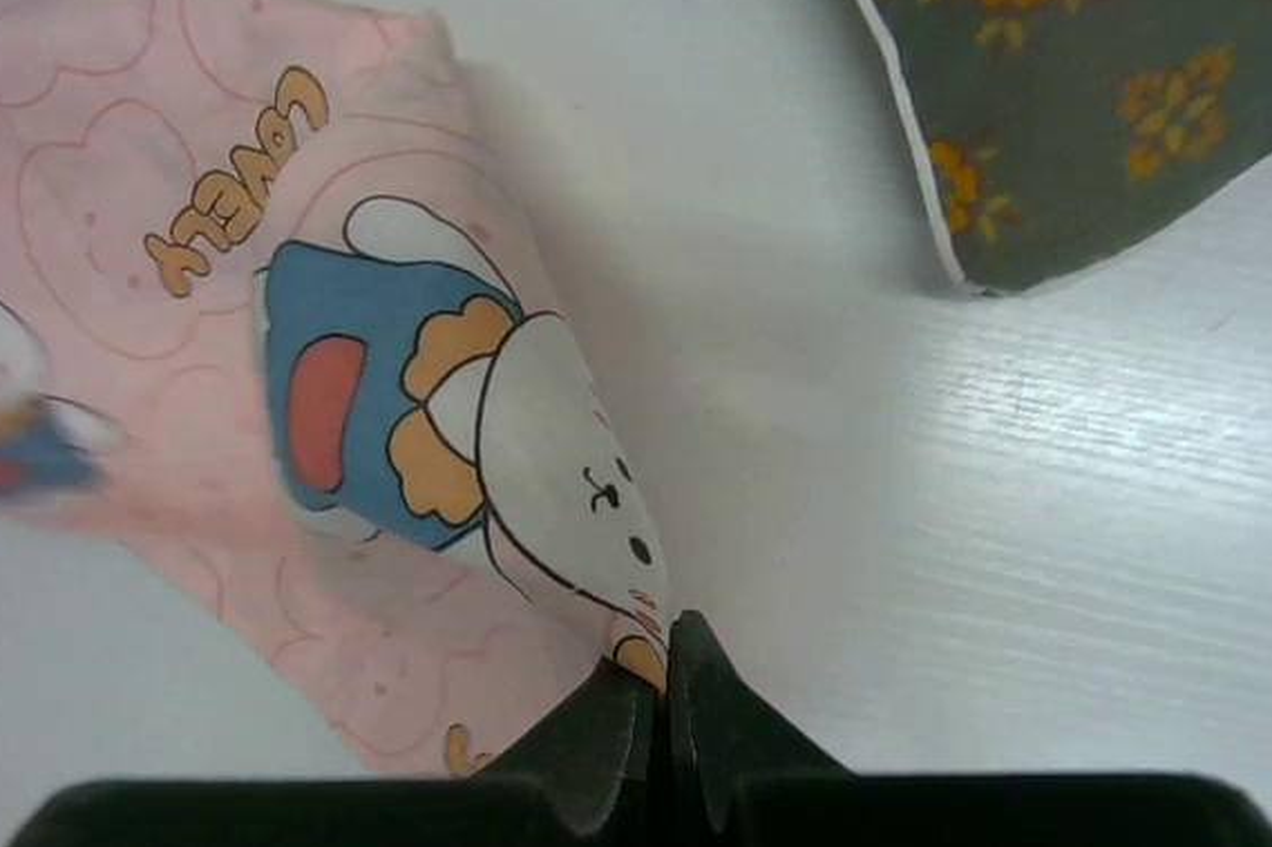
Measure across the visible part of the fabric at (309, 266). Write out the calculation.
Actual span ~ 20.6 cm
Edge pixels: (309, 1), (309, 696)
Apparent span = 696 - 1 = 695 px
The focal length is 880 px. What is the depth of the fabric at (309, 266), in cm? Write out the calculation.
Depth = focal length * actual span / apparent span = 880 * 20.6 / 695 = 26.1 cm
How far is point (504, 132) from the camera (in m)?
0.25
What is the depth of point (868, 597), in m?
0.25
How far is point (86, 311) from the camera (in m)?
0.27
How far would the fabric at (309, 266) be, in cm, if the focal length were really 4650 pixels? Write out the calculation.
Depth = focal length * actual span / apparent span = 4650 * 20.6 / 695 = 137.8 cm
